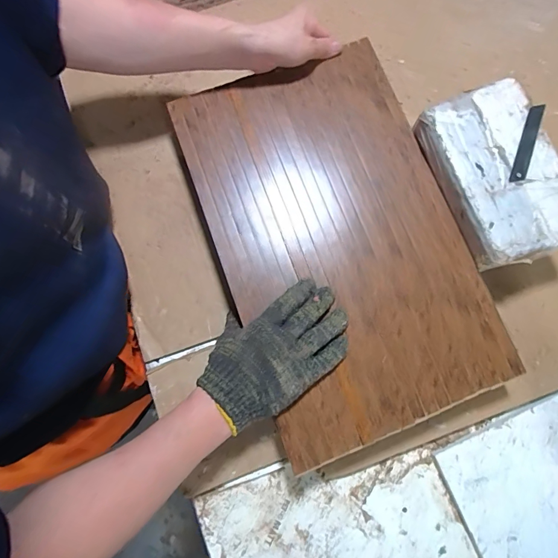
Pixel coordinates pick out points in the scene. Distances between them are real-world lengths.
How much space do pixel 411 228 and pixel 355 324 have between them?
13.5 cm

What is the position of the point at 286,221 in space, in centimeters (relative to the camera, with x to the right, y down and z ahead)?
(0.9, -7.0, 44.5)

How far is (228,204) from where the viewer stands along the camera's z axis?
445 mm

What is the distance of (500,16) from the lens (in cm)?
55.1

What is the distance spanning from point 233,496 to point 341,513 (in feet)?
0.43

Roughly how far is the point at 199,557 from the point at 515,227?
4.491 feet

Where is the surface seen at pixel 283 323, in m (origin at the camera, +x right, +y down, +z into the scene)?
(0.005, 0.047, 0.400)

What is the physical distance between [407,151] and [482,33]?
0.907 ft

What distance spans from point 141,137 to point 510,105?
472 millimetres

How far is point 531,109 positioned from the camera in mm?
414

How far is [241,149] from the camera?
1.487 feet

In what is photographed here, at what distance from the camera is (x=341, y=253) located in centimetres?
43.9

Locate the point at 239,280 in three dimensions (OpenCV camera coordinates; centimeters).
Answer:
(-4.6, 0.1, 43.2)

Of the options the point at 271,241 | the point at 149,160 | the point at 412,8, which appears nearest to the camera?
the point at 271,241

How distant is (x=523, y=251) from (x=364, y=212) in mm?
176

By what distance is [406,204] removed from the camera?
44.4 centimetres

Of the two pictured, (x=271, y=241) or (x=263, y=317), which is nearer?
(x=263, y=317)

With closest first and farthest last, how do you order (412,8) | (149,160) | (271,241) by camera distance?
1. (271,241)
2. (149,160)
3. (412,8)

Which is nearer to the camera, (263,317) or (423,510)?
(263,317)

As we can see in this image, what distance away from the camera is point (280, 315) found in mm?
399

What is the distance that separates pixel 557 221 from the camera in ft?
1.31

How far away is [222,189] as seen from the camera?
1.464 ft

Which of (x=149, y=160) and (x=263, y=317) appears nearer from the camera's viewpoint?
(x=263, y=317)
